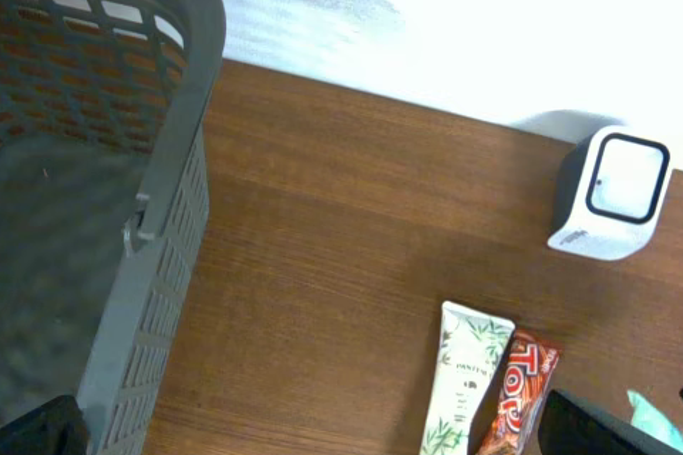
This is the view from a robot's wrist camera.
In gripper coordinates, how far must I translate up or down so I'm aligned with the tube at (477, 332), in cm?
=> 21.3 centimetres down.
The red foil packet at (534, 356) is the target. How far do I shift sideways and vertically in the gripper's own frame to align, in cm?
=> 22.3 centimetres to the right, 22.8 centimetres down.
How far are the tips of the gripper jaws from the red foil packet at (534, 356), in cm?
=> 44.4 centimetres.
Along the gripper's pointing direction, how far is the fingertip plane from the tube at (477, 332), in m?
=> 0.332 metres.
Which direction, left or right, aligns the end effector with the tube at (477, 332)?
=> Right.
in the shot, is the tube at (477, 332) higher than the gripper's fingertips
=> Yes.
